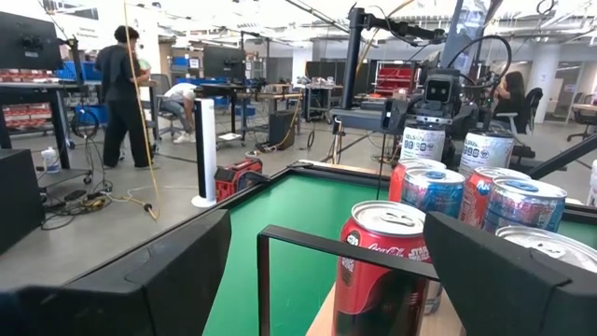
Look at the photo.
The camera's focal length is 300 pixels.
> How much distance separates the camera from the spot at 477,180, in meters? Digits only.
0.27
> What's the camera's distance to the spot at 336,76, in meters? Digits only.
4.69
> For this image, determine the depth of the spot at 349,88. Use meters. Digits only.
1.21
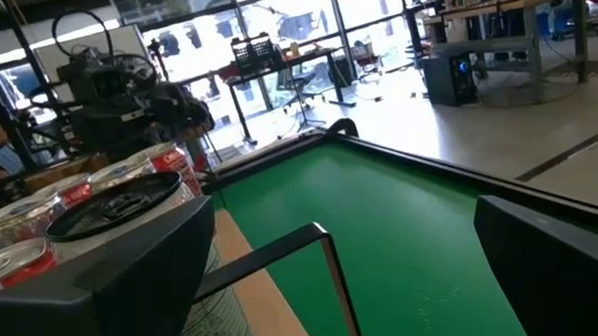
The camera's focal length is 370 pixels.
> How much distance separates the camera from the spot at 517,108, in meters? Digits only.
2.81
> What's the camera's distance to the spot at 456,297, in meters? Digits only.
0.33
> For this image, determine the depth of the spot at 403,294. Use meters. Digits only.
0.36
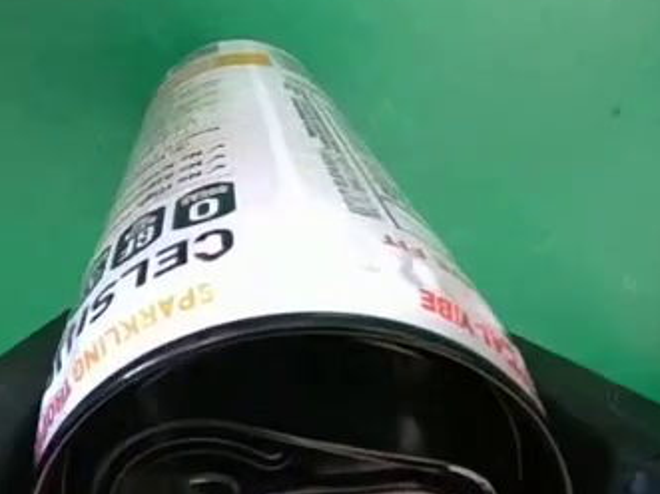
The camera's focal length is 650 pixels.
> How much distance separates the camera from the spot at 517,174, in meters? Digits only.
0.23
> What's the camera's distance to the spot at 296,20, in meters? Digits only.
0.20
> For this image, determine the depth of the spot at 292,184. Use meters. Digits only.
0.09
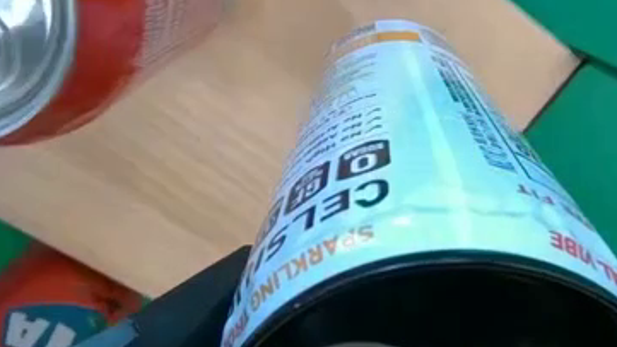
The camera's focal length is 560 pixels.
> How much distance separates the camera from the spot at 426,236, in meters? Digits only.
0.07
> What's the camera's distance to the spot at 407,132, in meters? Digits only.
0.10
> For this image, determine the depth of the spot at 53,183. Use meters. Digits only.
0.25
